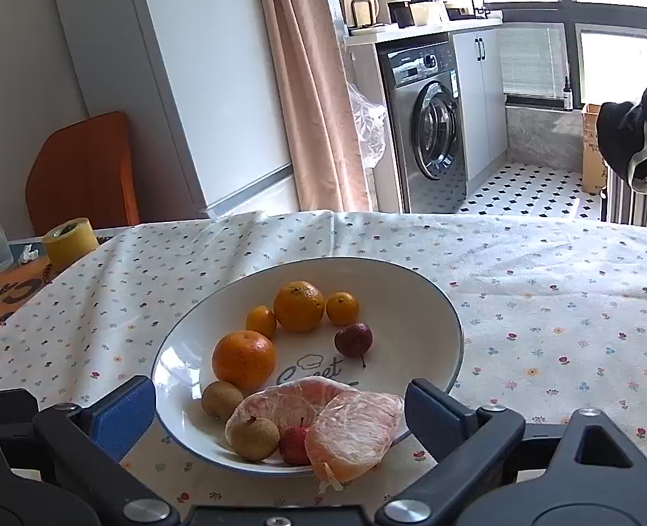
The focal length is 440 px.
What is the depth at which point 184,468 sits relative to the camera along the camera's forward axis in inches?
9.77

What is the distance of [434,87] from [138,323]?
1.74 m

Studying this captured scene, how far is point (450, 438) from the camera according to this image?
0.341 ft

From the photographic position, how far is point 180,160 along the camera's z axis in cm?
105.0

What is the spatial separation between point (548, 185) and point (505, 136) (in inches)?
19.05

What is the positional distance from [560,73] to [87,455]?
287.3 centimetres

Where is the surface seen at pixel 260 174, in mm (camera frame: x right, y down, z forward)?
(-174, -247, 1215)

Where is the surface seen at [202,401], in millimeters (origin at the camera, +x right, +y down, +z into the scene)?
(-77, 89, 269)

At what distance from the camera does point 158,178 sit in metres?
1.14

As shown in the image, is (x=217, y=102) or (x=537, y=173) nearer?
(x=217, y=102)

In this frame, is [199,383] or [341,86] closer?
[199,383]

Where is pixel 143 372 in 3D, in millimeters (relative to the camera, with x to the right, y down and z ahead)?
(-147, 90, 338)

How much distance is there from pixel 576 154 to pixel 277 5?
6.712ft

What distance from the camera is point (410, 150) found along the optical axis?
67.68 inches

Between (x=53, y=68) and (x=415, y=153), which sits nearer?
(x=53, y=68)

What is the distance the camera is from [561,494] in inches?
2.19

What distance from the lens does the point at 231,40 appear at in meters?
1.05

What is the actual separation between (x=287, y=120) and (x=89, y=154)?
0.58 meters

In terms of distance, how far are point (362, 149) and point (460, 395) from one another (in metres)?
1.30

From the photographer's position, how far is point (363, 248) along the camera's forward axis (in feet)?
1.49

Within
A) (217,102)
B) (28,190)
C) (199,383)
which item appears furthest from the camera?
(28,190)

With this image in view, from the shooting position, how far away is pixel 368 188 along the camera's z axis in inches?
56.95

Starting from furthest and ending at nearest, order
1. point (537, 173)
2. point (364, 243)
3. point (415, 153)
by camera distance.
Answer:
point (537, 173) → point (415, 153) → point (364, 243)
